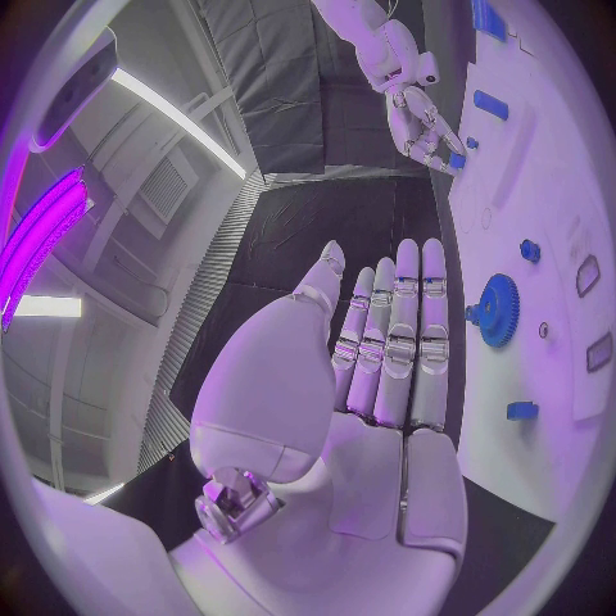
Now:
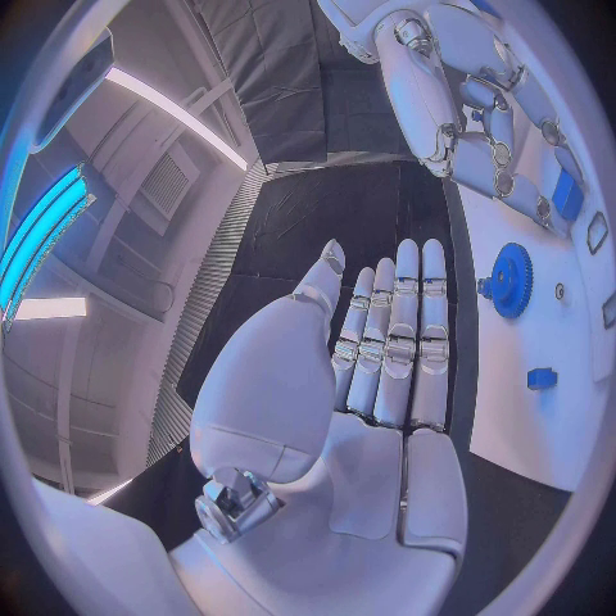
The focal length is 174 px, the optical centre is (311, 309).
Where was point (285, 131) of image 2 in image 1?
[284, 142]
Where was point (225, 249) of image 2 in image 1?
[221, 257]
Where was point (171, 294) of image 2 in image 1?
[166, 299]
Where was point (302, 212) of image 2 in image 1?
[298, 224]
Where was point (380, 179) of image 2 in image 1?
[376, 193]
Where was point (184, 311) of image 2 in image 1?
[179, 316]
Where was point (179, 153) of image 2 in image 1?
[178, 157]
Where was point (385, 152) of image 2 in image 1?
[381, 167]
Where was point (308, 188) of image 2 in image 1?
[305, 199]
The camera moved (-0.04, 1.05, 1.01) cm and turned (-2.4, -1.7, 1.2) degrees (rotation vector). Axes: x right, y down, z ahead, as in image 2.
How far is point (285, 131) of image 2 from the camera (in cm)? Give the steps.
Same point in image 1: (284, 142)
Lens distortion: too large to triangulate
Depth ≈ 101.6 cm
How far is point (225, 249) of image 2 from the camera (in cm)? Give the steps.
Same point in image 1: (221, 257)
Lens distortion: too large to triangulate
Depth ≈ 131.4 cm
